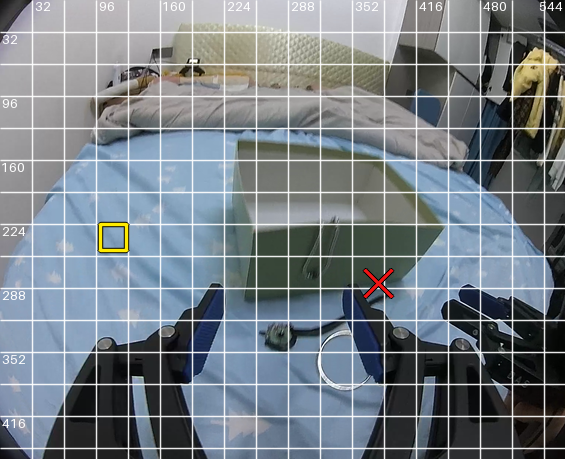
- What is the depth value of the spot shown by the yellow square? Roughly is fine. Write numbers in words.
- twenty-five centimetres
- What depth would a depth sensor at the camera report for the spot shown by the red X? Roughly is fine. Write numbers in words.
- twenty-nine centimetres
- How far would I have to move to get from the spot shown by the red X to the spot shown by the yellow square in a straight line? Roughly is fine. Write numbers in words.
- thirty-eight centimetres
